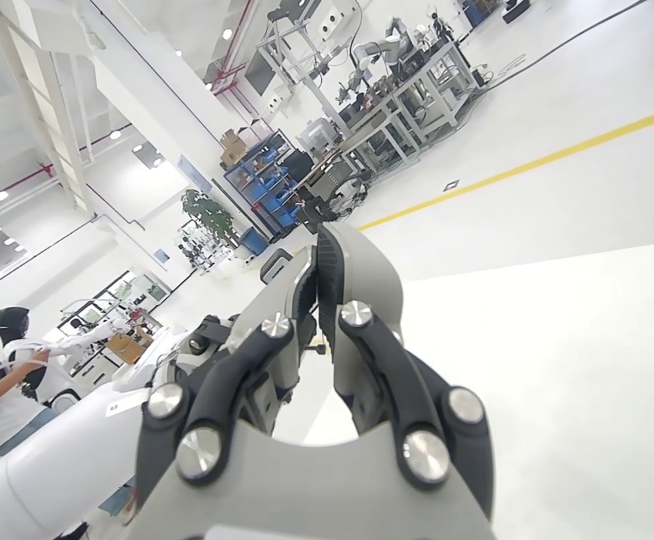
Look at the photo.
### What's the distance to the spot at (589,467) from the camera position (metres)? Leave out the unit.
0.274

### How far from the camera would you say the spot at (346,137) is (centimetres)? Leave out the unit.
396.4

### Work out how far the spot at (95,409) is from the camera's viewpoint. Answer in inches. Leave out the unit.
10.4

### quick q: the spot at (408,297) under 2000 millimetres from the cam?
yes

